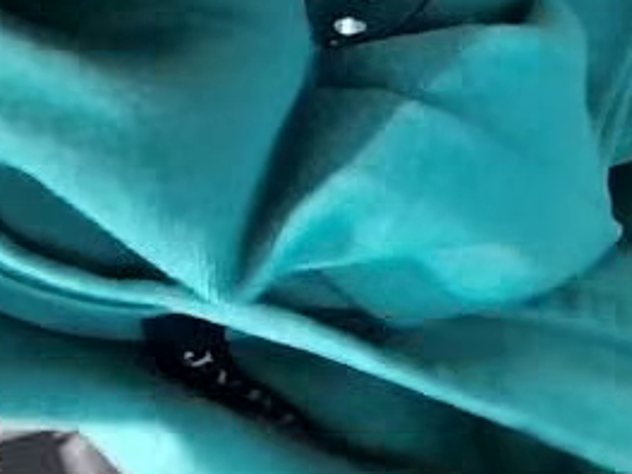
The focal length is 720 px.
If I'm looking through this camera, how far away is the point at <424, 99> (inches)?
3.0 inches.
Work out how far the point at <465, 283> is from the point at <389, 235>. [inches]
0.6 inches.
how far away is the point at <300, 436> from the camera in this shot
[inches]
4.0 inches.
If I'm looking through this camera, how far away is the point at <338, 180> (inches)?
2.7 inches.
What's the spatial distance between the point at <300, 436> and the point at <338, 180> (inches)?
1.8 inches.
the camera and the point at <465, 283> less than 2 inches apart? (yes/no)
No.
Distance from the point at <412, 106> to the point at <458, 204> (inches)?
0.4 inches.
